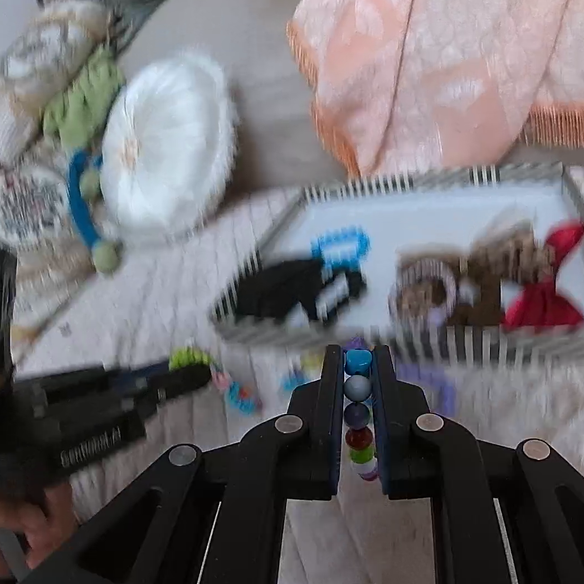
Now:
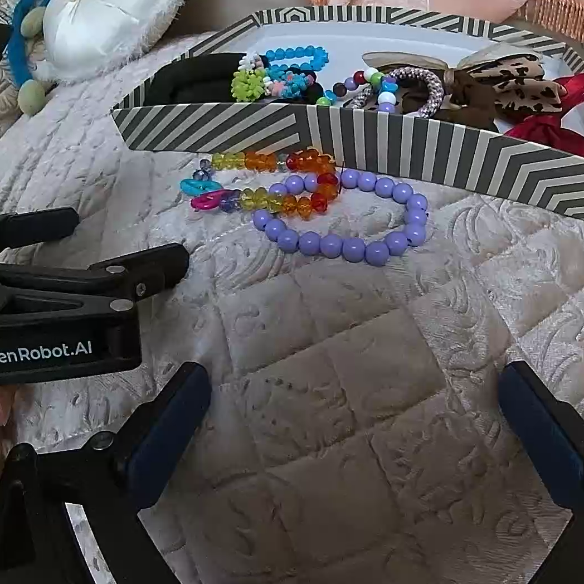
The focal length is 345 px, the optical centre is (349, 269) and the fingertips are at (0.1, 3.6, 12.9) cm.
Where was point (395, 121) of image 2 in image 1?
[424, 336]
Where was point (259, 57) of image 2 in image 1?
[314, 250]
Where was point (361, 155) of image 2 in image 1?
[406, 353]
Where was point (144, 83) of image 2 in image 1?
[228, 292]
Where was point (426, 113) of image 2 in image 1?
[445, 316]
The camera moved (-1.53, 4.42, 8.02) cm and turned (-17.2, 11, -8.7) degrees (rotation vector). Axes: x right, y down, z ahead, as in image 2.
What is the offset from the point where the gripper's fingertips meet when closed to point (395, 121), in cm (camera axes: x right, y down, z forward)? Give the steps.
In image 1: (424, 336)
Lens distortion: too large to triangulate
Depth ≈ 13.8 cm
Right of the camera ≈ 2.0 cm
Down from the camera ≈ -6.4 cm
Offset = (right, down, depth) − fingertips = (2.0, -6.4, 13.8) − (0.1, 3.6, 12.9) = (1.9, -10.0, 0.9) cm
Between the fingers? no
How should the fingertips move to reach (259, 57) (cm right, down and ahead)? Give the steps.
In image 1: (314, 250)
Lens distortion: too large to triangulate
Depth ≈ 21.2 cm
Right of the camera ≈ -6.6 cm
Down from the camera ≈ -15.6 cm
Offset = (right, down, depth) − fingertips = (-6.6, -15.6, 21.2) − (0.1, 3.6, 12.9) = (-6.7, -19.2, 8.3) cm
Between the fingers? no
